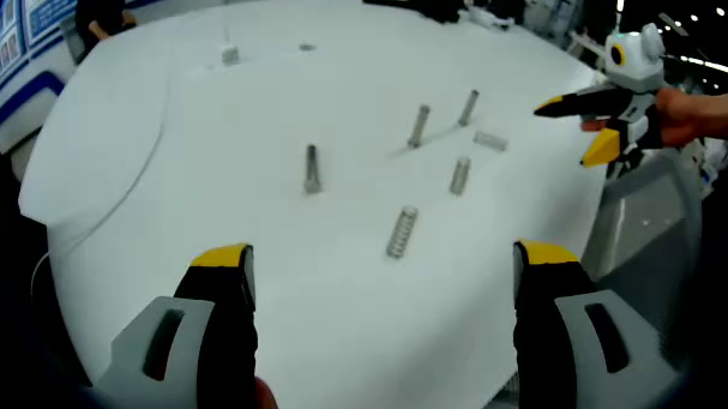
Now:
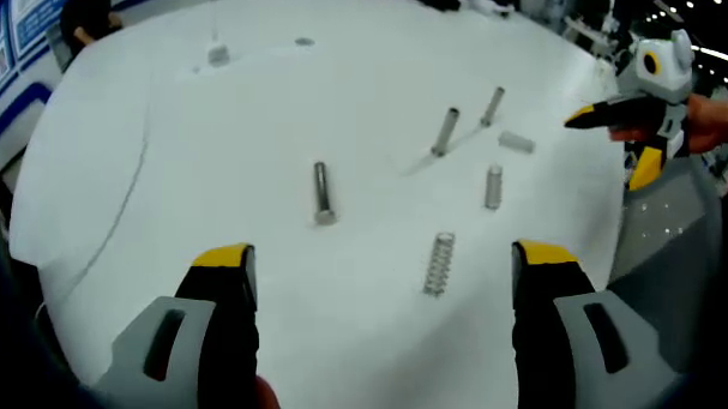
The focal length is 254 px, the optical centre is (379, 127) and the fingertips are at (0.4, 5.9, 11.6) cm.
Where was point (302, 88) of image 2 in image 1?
[303, 86]
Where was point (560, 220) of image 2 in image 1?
[525, 209]
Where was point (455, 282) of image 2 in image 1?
[415, 250]
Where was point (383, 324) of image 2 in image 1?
[356, 291]
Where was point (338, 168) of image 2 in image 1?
[327, 151]
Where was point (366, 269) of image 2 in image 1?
[340, 231]
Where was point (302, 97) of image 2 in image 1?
[302, 94]
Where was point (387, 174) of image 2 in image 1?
[369, 158]
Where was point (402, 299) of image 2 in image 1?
[370, 262]
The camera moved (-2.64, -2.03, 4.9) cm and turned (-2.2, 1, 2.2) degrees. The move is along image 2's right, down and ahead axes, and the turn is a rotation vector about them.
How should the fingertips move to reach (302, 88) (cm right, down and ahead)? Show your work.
In image 1: (303, 86)
Lens distortion: small
With the camera's turn undone = (303, 86) rotated by (2.2, -1, -2.2) degrees = (296, 79)
Shift in y = 79 − 88 = -9 px, too small to triangulate
Depth ≈ 33.4 cm
Right of the camera ≈ -10.5 cm
Down from the camera ≈ -5.4 cm
Offset = (right, down, depth) − fingertips = (-10.5, -5.4, 33.4) − (0.4, 5.9, 11.6) = (-10.9, -11.3, 21.8) cm
If I closed now, would that point be between the fingertips? no
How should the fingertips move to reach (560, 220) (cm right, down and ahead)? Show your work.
In image 1: (525, 209)
Lens distortion: too large to triangulate
Depth ≈ 22.1 cm
Right of the camera ≈ 20.5 cm
Down from the camera ≈ 10.5 cm
Offset = (right, down, depth) − fingertips = (20.5, 10.5, 22.1) − (0.4, 5.9, 11.6) = (20.1, 4.6, 10.5) cm
If I closed now, would that point be between the fingertips? no
